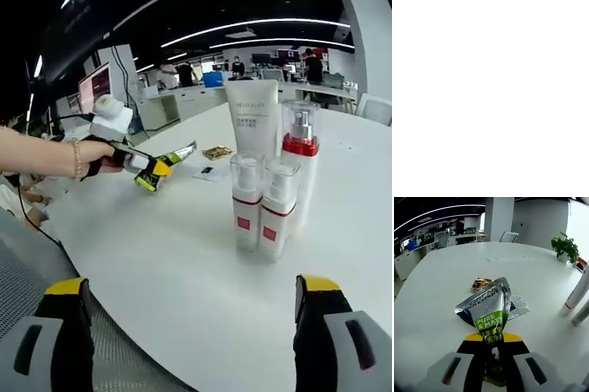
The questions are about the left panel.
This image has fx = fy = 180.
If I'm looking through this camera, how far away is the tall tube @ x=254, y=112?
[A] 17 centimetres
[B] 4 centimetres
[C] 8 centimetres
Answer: [A]
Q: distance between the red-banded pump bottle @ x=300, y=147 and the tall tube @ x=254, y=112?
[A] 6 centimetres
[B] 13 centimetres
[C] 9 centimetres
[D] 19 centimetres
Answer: [A]
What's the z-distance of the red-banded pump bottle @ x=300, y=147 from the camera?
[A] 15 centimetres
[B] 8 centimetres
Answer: [A]
